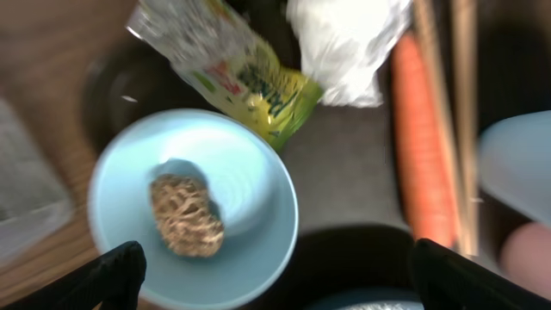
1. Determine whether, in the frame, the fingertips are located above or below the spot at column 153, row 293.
Above.
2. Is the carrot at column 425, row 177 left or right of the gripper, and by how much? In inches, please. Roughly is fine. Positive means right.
4
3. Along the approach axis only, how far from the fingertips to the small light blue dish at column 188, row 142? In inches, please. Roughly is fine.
4
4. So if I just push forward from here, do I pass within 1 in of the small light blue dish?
Nope.
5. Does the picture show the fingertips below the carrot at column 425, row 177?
Yep.
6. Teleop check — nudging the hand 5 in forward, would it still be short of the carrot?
Nope.
